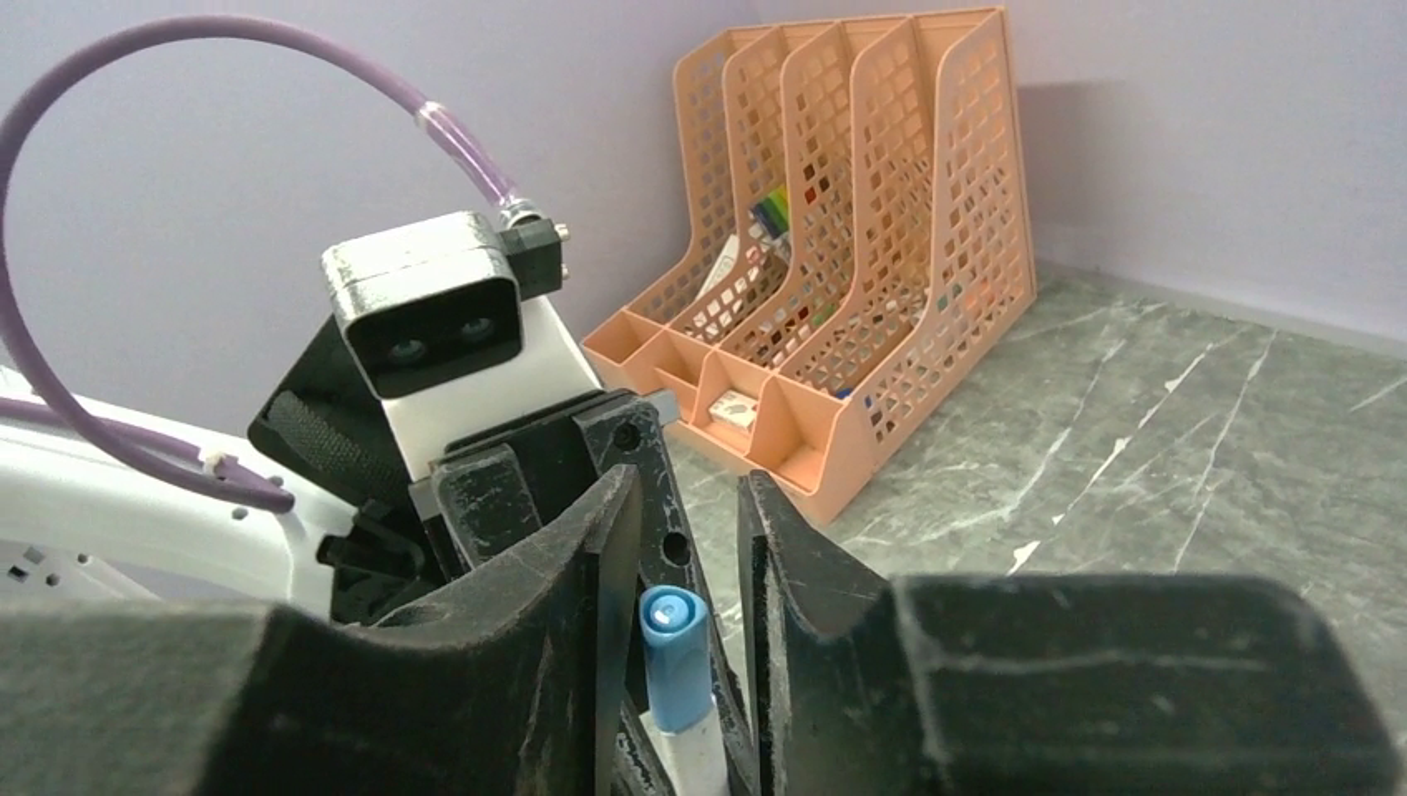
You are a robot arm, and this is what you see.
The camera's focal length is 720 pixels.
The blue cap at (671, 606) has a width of 1.1 centimeters.
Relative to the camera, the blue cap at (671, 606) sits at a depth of 12.8 centimeters.
